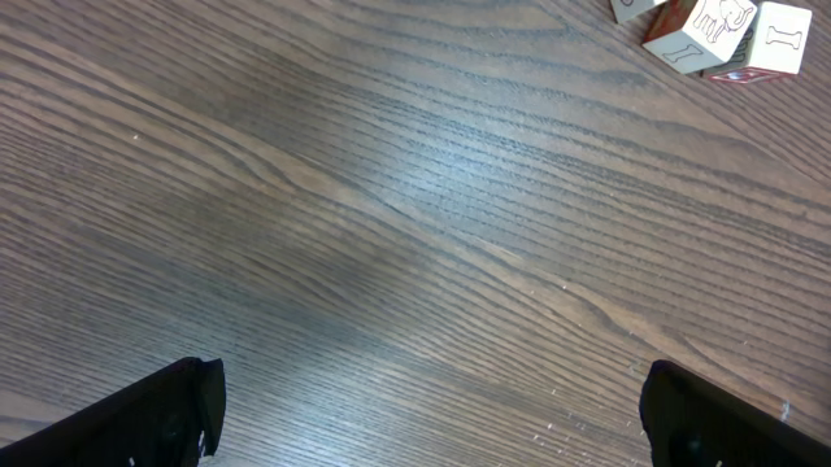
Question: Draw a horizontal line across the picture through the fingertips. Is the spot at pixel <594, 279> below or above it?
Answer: above

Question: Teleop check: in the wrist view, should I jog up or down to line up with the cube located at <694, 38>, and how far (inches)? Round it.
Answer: up 3

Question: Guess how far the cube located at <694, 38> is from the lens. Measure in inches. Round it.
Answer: 8

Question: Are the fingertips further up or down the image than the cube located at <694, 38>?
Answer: down

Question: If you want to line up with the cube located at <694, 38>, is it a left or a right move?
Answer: right

